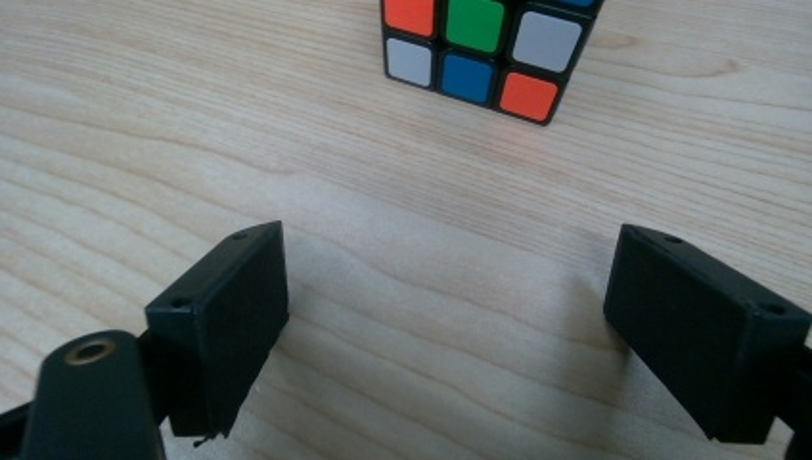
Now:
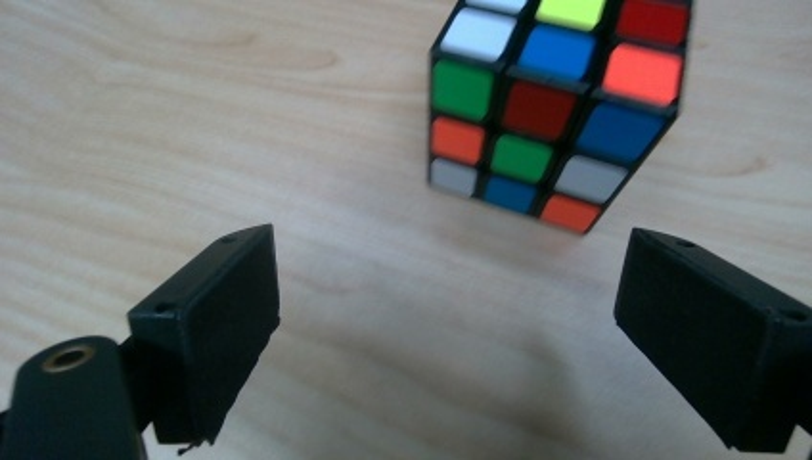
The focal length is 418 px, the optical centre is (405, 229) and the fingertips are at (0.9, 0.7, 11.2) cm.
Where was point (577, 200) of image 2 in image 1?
[534, 75]
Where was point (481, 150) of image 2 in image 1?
[434, 14]
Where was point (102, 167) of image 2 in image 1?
[40, 54]
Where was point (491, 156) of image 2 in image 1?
[445, 21]
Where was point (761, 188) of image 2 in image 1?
[731, 90]
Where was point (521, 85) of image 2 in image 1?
out of view
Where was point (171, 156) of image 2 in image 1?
[116, 46]
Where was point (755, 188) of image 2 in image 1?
[725, 90]
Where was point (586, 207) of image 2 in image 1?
[545, 86]
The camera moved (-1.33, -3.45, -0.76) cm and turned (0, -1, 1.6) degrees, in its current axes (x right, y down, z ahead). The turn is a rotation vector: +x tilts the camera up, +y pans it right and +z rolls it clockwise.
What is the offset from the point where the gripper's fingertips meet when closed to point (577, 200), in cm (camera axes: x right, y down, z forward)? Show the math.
Match in image 1: (534, 75)
Lens distortion: small
With the camera's turn undone = (534, 75) rotated by (0, 1, -1.6) degrees = (538, 70)
Parallax in y = 70 - 200 = -130 px
Pixels from centre = 70 - 229 = -159 px
Depth = (focal length * move down - pixels from centre * move ahead) / parallax = (418 * (-3.45) - (-159) * (-0.76)) / (-130) = (-1442.1 - 120.84) / (-130) = -1562.94 / (-130) = 12.0 cm
Right of the camera = (x - centre x) * depth / focal length = (577 - 405) * 12.0 / 418 = 4.9 cm
Down from the camera = (y - centre y) * depth / focal length = (200 - 229) * 12.0 / 418 = -0.8 cm
From the fingertips = (right, down, depth) - fingertips = (4.9, -0.8, 12.0) - (0.9, 0.7, 11.2) = (4.0, -1.5, 0.8) cm
Would the fingertips close on that exact spot? maybe
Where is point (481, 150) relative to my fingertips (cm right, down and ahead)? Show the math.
Match in image 1: (434, 14)
Lens distortion: small
With the camera's turn undone = (434, 14) rotated by (0, 1, -1.6) degrees = (435, 13)
Parallax in y = 13 - 150 = -137 px
Pixels from centre = 13 - 229 = -216 px
Depth = (focal length * move down - pixels from centre * move ahead) / parallax = (418 * (-3.45) - (-216) * (-0.76)) / (-137) = (-1442.1 - 164.16) / (-137) = -1606.26 / (-137) = 11.7 cm
Right of the camera = (x - centre x) * depth / focal length = (481 - 405) * 11.7 / 418 = 2.1 cm
Down from the camera = (y - centre y) * depth / focal length = (150 - 229) * 11.7 / 418 = -2.2 cm
From the fingertips = (right, down, depth) - fingertips = (2.1, -2.2, 11.7) - (0.9, 0.7, 11.2) = (1.2, -2.9, 0.5) cm
Would the fingertips close on that exact spot? no
